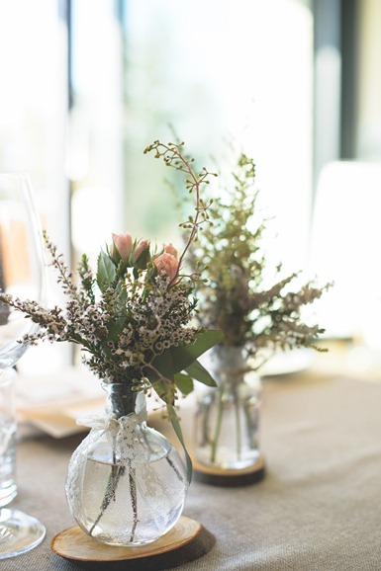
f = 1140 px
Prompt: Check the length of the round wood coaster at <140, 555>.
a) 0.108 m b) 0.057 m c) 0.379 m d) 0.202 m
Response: a

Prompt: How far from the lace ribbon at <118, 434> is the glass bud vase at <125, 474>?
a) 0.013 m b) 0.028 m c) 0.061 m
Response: b

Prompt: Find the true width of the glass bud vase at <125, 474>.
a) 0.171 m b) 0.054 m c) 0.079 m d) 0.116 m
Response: c

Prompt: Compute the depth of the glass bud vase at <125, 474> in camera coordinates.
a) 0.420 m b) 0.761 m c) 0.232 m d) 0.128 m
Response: b

